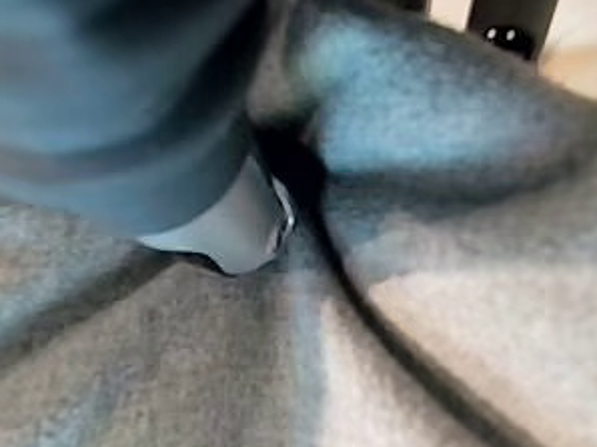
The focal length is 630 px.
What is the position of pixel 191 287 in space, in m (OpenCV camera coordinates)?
(-0.017, 0.010, 0.101)

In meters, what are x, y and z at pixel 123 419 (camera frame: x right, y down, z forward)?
(-0.026, 0.030, 0.093)

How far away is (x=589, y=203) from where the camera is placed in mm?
94

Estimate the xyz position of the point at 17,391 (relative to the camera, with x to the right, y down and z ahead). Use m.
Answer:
(-0.040, 0.024, 0.088)

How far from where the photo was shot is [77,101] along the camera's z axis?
60 mm

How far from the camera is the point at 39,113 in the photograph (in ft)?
0.198

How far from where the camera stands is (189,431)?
0.312ft

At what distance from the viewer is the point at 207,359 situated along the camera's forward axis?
99 millimetres

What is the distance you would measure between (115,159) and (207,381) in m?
0.043

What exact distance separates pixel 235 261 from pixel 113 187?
0.030 meters

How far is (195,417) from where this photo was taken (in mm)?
96

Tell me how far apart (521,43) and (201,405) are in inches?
3.91

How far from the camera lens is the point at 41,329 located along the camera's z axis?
9.1cm

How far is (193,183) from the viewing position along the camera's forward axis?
79 mm

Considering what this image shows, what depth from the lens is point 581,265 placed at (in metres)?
0.092

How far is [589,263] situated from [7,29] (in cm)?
8.0
